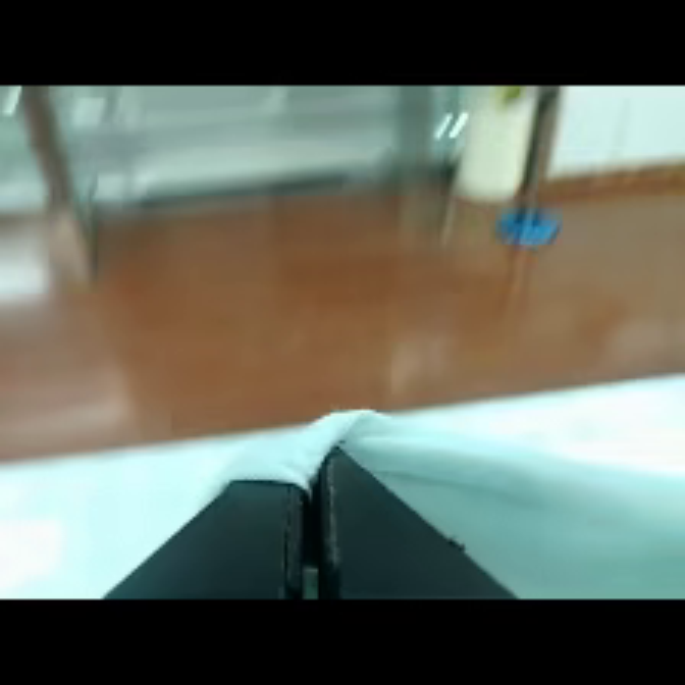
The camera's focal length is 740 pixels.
The spot at (35,264) is at a depth of 4.3 feet.
The spot at (411,377) is at a depth of 3.5 feet.
The spot at (484,301) is at a depth of 3.9 feet.
The spot at (151,172) is at a depth of 4.7 feet.
The spot at (105,288) is at a depth of 4.1 feet.
